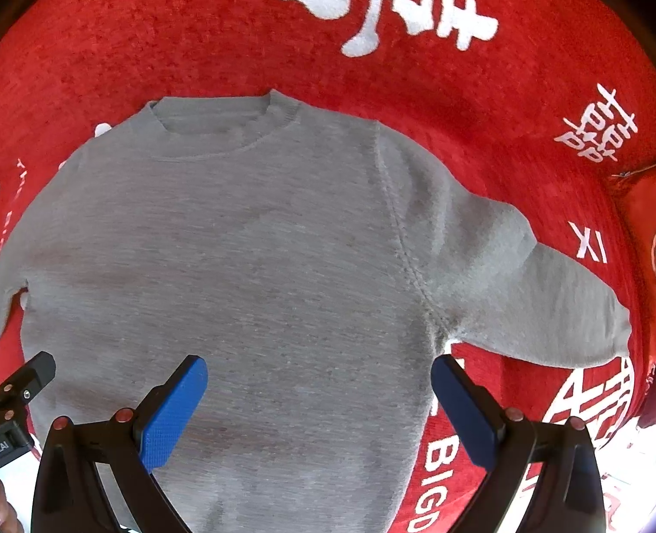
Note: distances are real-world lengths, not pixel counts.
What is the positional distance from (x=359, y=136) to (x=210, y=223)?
14.8cm

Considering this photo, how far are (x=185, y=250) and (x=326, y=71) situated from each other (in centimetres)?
19.0

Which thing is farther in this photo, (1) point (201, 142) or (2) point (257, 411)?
(1) point (201, 142)

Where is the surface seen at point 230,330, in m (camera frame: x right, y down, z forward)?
(-0.063, 0.042, 0.164)

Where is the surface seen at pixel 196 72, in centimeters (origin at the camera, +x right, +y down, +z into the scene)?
(-11.6, -17.7, 17.3)

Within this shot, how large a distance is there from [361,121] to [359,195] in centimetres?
8.4

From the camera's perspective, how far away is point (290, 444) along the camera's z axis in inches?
6.02

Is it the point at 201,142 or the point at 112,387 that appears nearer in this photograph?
the point at 112,387

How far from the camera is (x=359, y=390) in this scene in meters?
0.168

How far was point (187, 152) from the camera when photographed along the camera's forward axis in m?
0.199

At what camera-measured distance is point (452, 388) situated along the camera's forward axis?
0.281 ft

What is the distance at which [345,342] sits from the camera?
0.572ft

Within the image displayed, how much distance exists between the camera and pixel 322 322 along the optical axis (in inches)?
6.91

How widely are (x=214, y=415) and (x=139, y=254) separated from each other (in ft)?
0.432

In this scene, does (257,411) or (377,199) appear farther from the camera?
(377,199)

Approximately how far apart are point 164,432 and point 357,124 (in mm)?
258

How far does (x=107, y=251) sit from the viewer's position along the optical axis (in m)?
0.166

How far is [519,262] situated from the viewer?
21.8 cm

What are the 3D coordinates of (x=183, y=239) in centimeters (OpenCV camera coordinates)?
(-10.5, -2.1, 17.6)

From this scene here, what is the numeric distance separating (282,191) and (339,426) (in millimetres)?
176

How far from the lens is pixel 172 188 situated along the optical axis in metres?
0.188
